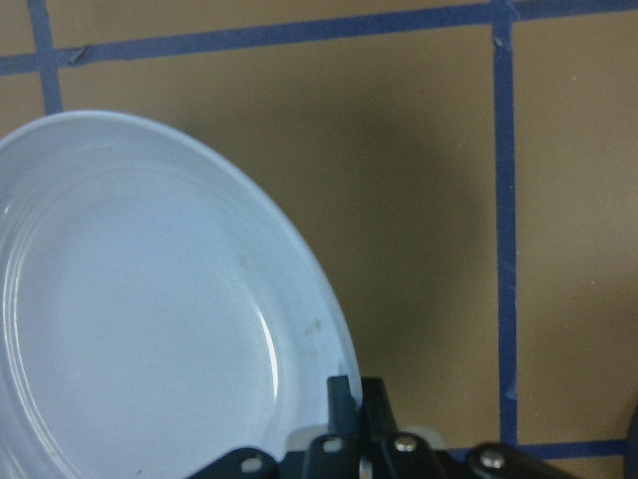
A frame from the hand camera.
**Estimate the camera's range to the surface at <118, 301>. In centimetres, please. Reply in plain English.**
The camera sees the surface at <118, 301> at a depth of 18.6 centimetres.

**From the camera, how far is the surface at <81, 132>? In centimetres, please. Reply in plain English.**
The camera is separated from the surface at <81, 132> by 16.7 centimetres.

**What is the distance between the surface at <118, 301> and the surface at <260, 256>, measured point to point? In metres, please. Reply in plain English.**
The 3D distance between the surface at <118, 301> and the surface at <260, 256> comes to 0.063 metres.

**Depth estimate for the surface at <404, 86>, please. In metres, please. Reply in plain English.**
Relative to the camera, the surface at <404, 86> sits at a depth of 0.239 metres.

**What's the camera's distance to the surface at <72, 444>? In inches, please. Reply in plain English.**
The estimated depth of the surface at <72, 444> from the camera is 7.9 inches.

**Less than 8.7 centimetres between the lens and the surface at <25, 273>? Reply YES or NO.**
NO.

